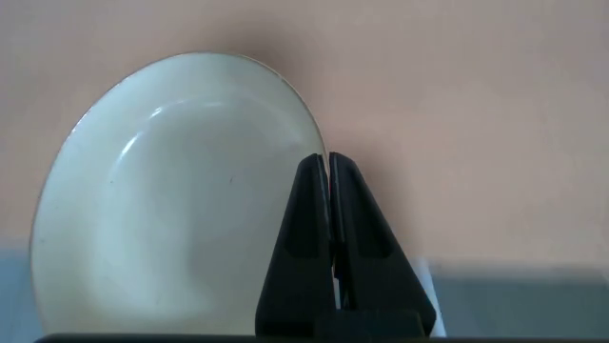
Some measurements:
Q: Tell me the distance from the camera to the point at <141, 267>. [centimetres] Round it. Tell me briefly.
A: Somewhere near 15 centimetres.
Q: What depth does the camera see the point at <69, 271> at, in centimetres? Round it. Answer in a sentence.
A: Its depth is about 14 centimetres.
Q: Along the viewing direction, how far away is the point at <203, 192>, in centimetres? Round it. Answer in a sentence.
A: That's 16 centimetres.
Q: Checking: how far is the point at <203, 192> from the point at <104, 214>, in centimetres? Round it. Tell me briefly.
A: ~5 centimetres
Q: Estimate the real-world distance between the point at <141, 267> and the point at <225, 226>. [centimetres] Round it. Tell me briefly.
A: 5 centimetres
